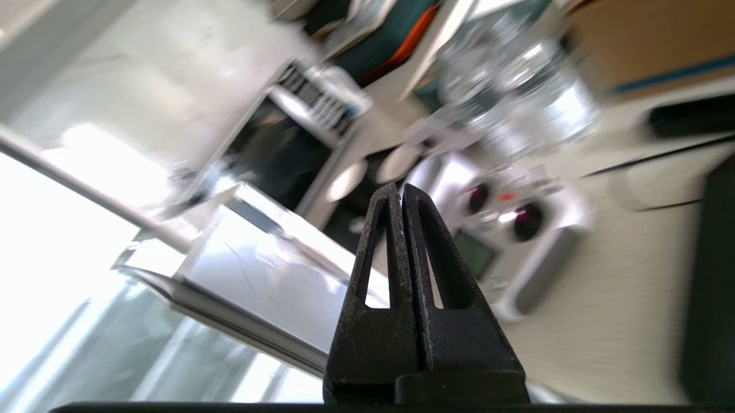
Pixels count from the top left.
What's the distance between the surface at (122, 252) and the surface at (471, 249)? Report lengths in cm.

Roughly 60.4 centimetres

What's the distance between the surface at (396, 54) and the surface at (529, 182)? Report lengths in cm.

Roughly 100.7 centimetres

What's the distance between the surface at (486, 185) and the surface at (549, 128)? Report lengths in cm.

Roughly 11.9 centimetres

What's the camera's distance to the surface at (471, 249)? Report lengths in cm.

Roughly 45.0 centimetres

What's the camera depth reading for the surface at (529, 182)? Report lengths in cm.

Roughly 43.3 centimetres

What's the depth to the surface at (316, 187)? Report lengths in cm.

Roughly 110.8 centimetres

